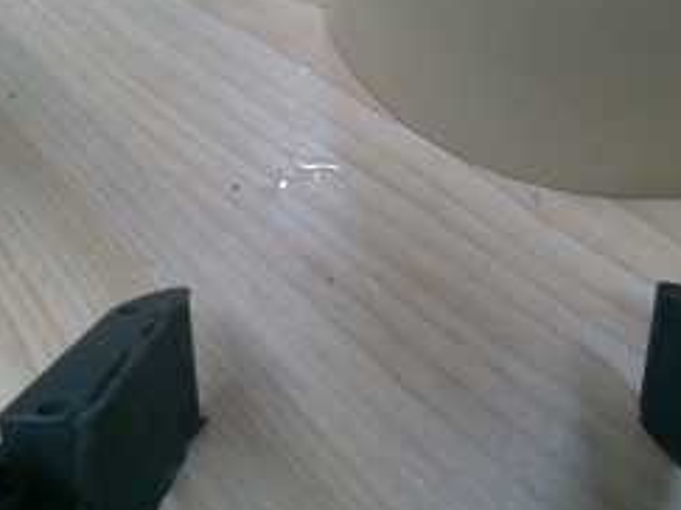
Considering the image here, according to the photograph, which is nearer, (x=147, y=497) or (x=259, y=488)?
(x=147, y=497)

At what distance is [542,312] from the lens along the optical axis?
111mm

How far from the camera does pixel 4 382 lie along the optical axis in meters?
0.108

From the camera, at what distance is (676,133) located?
0.107 meters

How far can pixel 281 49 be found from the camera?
0.150 m

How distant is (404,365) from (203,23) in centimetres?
10.2

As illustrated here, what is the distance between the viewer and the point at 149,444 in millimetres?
74

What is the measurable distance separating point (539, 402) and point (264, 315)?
2.01 inches

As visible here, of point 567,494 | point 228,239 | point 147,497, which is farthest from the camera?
point 228,239

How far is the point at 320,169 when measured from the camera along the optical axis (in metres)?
0.130

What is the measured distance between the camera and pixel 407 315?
11.2 centimetres

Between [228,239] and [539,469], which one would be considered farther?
[228,239]

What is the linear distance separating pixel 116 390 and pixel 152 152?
0.079m

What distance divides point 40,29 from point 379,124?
0.090 metres

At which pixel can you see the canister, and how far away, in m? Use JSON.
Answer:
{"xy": [640, 54], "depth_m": 0.094}

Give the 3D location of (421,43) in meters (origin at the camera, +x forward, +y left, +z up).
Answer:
(0.116, -0.015, 0.040)

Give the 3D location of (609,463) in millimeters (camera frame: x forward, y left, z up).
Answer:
(96, -44, -34)

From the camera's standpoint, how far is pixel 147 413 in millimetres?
74
